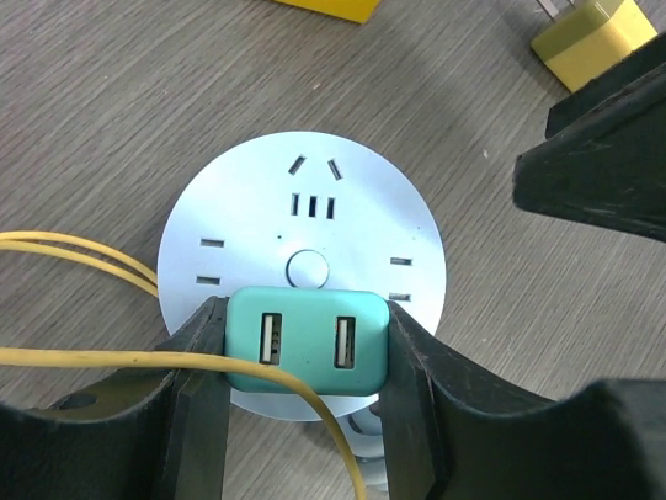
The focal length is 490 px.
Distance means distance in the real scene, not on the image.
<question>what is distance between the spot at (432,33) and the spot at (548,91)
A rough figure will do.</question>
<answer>About 7 centimetres</answer>
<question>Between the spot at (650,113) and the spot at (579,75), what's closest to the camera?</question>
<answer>The spot at (650,113)</answer>
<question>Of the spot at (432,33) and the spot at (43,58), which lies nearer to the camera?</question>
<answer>The spot at (43,58)</answer>
